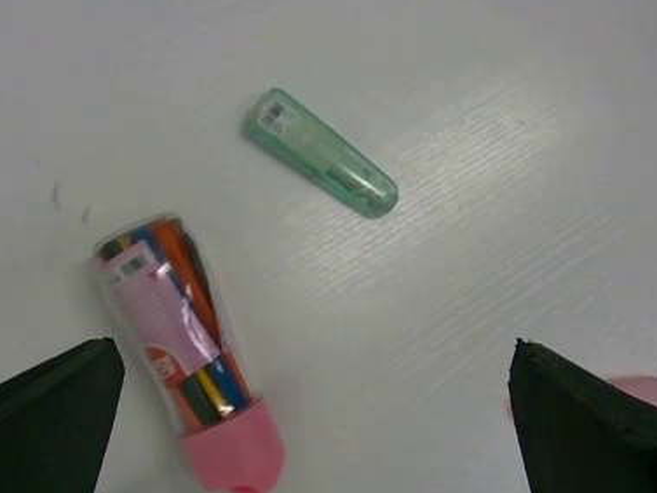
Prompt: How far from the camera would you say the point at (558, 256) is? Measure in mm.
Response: About 365 mm.

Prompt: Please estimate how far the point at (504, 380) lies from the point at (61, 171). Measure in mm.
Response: roughly 246 mm

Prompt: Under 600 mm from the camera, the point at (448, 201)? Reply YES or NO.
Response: YES

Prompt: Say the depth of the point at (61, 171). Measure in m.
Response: The camera is 0.331 m from the point at (61, 171).

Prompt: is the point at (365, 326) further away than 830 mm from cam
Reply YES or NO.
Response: NO

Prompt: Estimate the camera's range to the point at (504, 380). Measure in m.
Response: 0.354 m from the camera.

